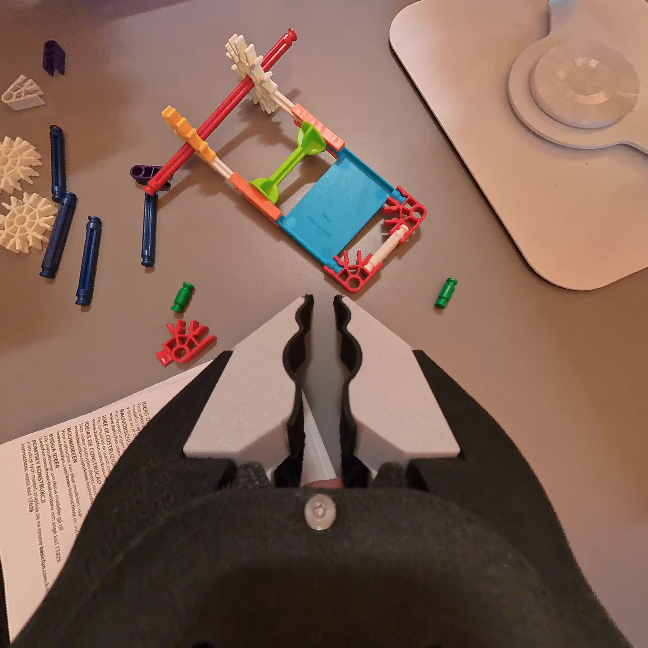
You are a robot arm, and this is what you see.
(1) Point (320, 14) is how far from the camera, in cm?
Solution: 19.7
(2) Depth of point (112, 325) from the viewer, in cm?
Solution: 15.6
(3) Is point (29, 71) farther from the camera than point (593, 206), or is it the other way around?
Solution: point (29, 71)
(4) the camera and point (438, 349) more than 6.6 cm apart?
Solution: yes
